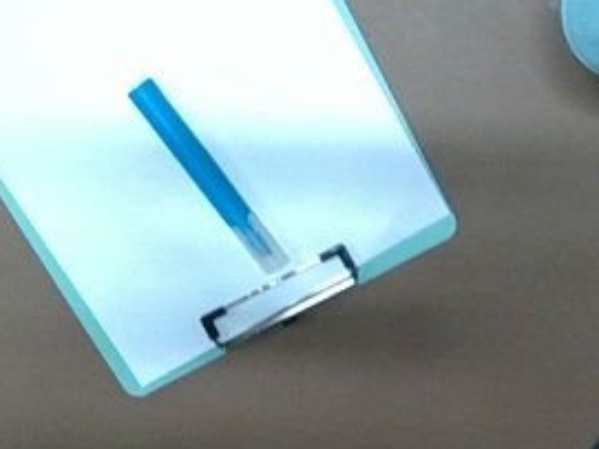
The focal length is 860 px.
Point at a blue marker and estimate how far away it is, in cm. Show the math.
Position in the image: (146, 96)
Opposite edges: (139, 87), (279, 268)
Size in pixels = sqrt((279 - 139)^2 + (268 - 87)^2) = 229 px
Real size: about 12.7 cm
Depth = focal length * real size / size in pixels = 860 * 12.7 / 229 = 47.7 cm
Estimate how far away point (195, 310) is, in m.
0.51
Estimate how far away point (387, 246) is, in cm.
49.4
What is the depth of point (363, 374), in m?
0.52
